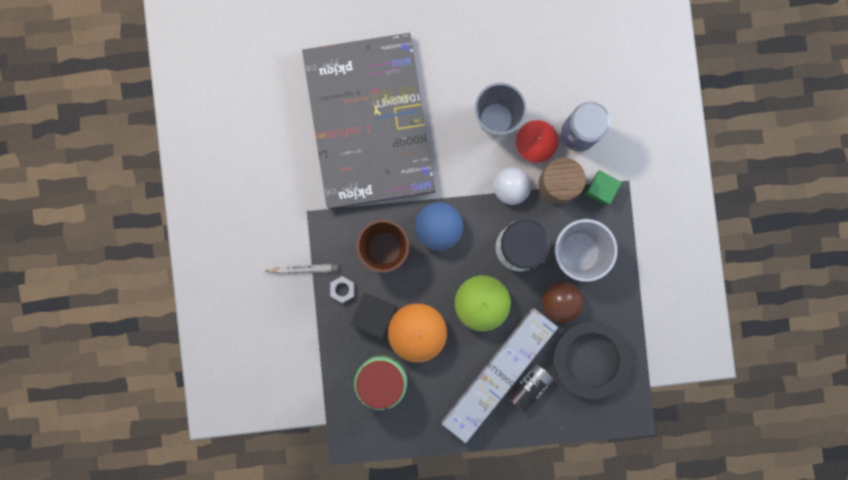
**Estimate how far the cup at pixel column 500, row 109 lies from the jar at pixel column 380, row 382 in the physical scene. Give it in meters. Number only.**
0.42

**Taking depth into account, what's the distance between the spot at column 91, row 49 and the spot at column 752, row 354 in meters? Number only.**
1.45

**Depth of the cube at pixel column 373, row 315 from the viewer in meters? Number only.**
1.86

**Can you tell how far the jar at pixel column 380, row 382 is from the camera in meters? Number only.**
1.81

